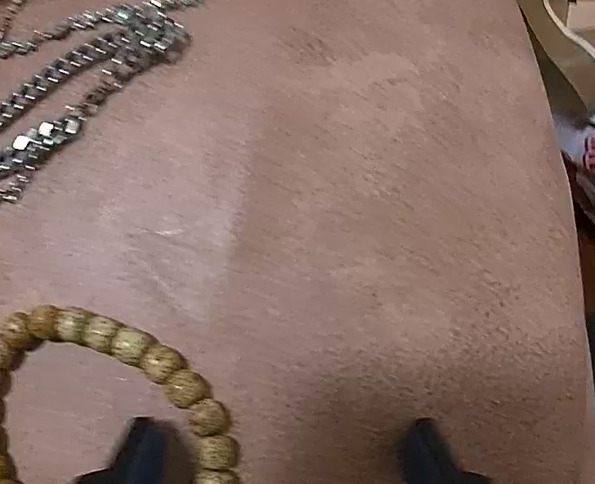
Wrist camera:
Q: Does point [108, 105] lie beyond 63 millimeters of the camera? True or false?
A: true
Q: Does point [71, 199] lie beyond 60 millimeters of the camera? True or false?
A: true
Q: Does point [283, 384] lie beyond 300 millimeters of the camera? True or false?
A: false
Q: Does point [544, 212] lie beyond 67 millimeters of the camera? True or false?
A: true
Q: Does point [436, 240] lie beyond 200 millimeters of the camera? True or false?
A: false
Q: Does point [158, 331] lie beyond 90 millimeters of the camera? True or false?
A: true
